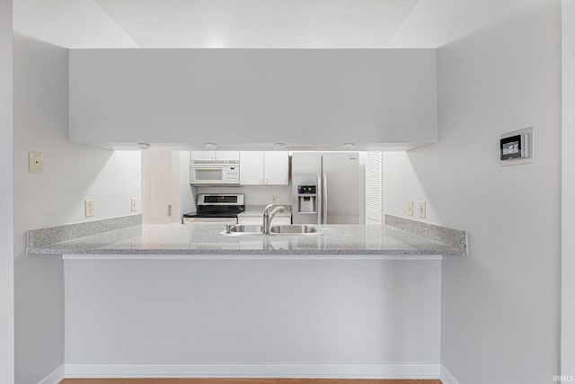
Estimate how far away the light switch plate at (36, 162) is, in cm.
175.8
